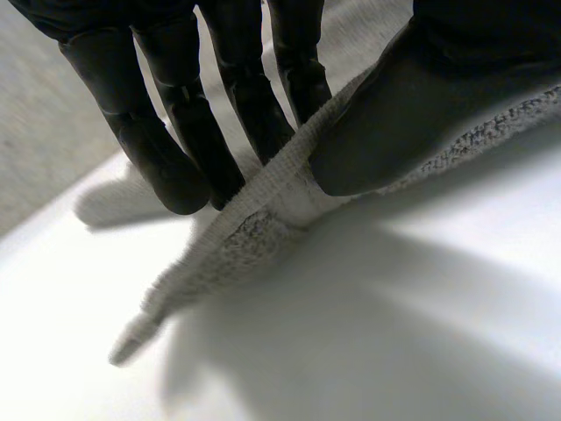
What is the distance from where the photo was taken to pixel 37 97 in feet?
1.67

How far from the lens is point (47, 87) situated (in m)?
0.51

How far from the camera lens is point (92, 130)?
559mm

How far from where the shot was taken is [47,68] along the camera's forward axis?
50.8 centimetres

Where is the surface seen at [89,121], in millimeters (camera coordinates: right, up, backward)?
(-311, 149, -554)

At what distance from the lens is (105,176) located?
0.53 m

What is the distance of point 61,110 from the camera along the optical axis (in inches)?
20.83

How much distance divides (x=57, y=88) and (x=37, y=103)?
36mm

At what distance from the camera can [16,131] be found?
50.3cm

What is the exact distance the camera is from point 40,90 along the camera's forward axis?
50.9cm

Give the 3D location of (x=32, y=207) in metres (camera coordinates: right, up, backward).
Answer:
(-0.389, 0.009, -0.534)

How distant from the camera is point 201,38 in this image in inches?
24.37

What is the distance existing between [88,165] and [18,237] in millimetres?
161

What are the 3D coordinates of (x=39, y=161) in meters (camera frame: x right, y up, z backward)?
(-0.373, 0.080, -0.527)
